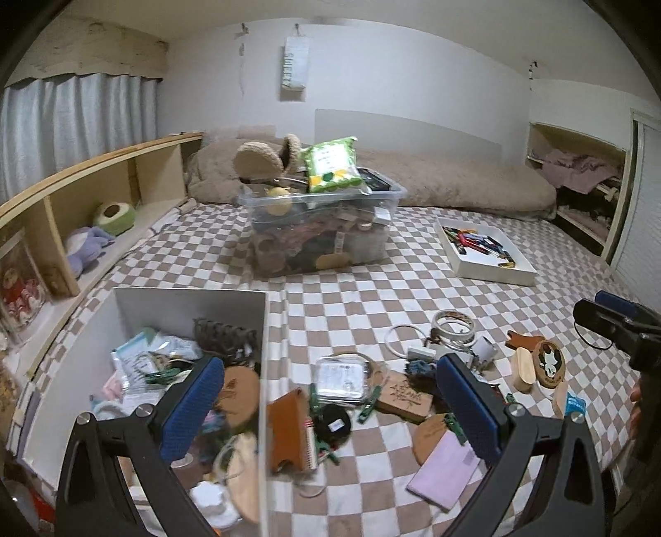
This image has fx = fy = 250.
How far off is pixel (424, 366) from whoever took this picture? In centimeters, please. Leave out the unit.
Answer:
33.4
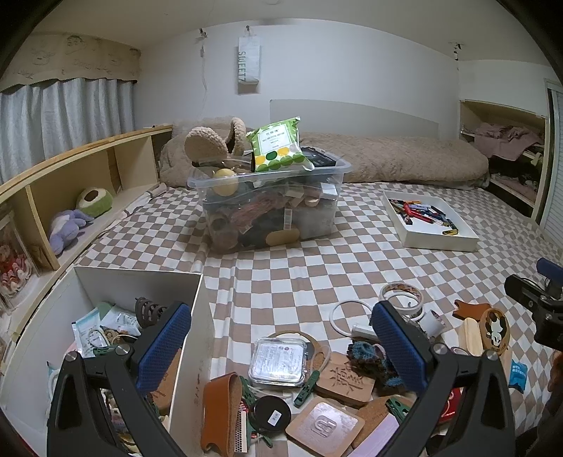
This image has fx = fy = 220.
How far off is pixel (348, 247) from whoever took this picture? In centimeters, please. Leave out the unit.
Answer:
51.8
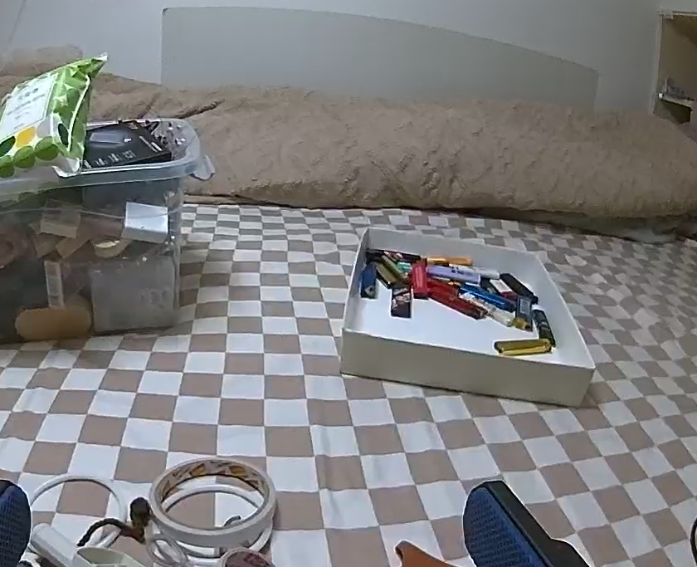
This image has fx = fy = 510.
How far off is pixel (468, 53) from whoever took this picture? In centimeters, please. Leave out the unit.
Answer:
121.5
